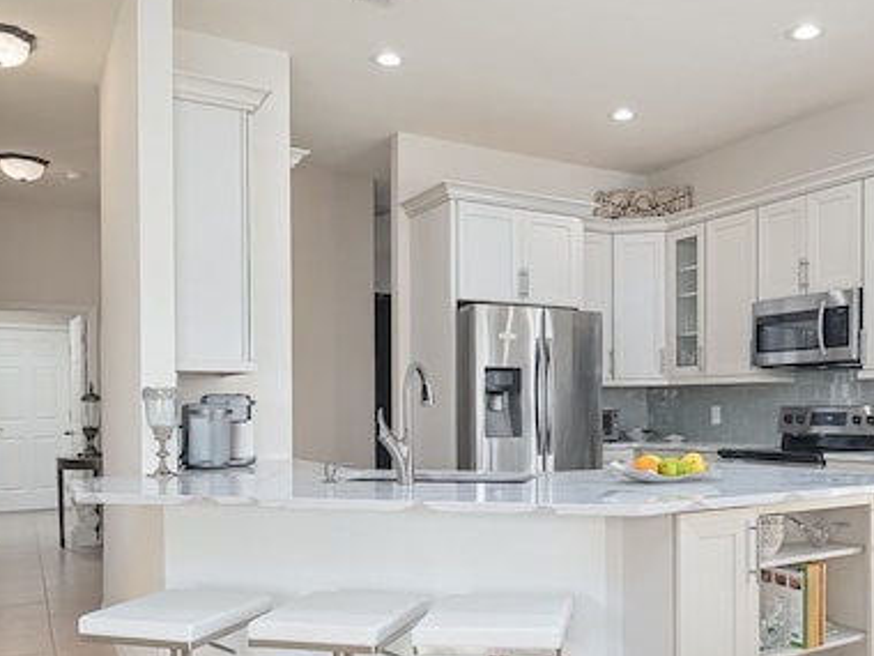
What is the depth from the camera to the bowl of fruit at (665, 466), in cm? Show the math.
Edges: (606, 467), (711, 466)
Actual span across the line of sight ≈ 32.7 cm
Apparent span = sqrt((711 - 606)^2 + (467 - 466)^2) = 105 px
Focal length ≈ 850 px
Distance from the camera = focal length * actual span / apparent span = 850 * 32.7 / 105 = 264.7 cm
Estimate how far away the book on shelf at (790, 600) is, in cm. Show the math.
Edges: (800, 563), (800, 648)
Actual span across the line of sight ≈ 26.8 cm
Apparent span = 648 - 563 = 85 px
Distance from the camera = focal length * actual span / apparent span = 850 * 26.8 / 85 = 268.0 cm
